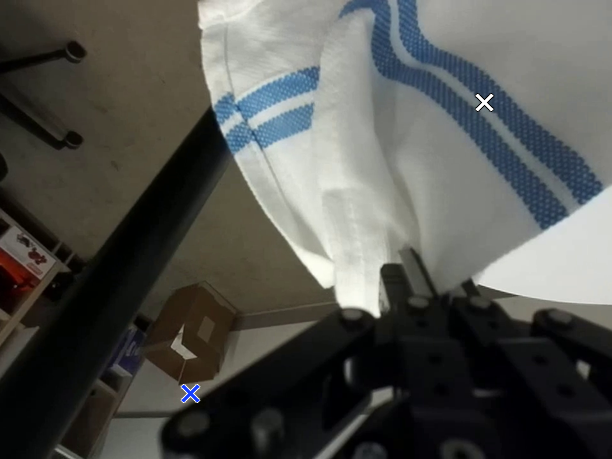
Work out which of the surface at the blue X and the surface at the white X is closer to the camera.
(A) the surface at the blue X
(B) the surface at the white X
(B)

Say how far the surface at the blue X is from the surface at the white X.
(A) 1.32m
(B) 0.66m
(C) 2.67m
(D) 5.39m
(C)

